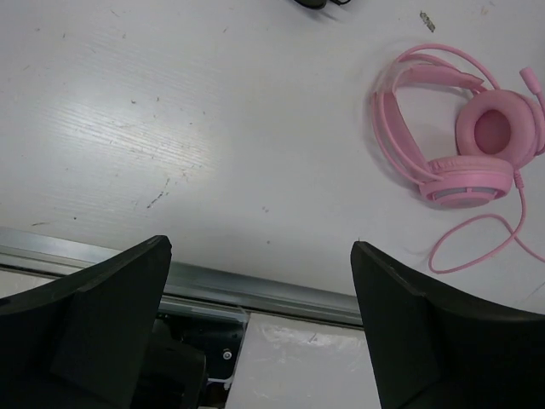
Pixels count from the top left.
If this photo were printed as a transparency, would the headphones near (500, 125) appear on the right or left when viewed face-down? Left
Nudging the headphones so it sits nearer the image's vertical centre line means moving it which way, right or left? Left
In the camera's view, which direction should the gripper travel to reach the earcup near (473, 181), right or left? Right
